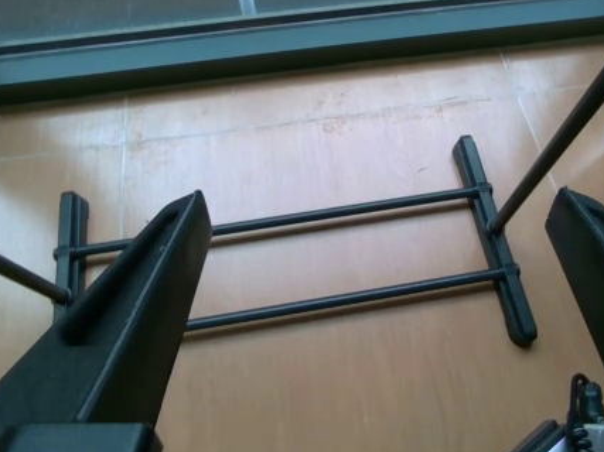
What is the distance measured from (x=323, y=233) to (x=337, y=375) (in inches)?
9.90

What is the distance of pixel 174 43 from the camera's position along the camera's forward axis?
3.233 feet

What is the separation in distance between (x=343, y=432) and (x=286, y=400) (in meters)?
0.10

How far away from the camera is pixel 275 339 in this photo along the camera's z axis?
78.9 cm

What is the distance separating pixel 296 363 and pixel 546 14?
0.90 meters

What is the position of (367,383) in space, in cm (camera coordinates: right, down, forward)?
(10.7, 25.6, 74.4)

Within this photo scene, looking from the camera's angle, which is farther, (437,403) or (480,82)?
(480,82)

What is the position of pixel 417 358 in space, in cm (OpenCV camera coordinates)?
(19.3, 21.9, 75.1)

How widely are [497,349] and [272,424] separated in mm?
387

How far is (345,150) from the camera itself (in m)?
0.92

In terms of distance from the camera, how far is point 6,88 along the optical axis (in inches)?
38.13

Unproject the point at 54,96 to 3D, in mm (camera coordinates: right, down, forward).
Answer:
(-509, -269, 1005)

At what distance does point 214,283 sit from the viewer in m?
0.83

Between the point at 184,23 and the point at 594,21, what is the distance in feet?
2.93

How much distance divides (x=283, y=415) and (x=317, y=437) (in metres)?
0.06

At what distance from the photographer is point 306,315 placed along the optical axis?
79.7cm

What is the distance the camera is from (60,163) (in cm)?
95.5

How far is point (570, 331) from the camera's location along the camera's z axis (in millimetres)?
742

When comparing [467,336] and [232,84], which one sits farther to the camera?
[232,84]

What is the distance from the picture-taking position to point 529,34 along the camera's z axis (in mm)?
979

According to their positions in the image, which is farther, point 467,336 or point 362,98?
point 362,98
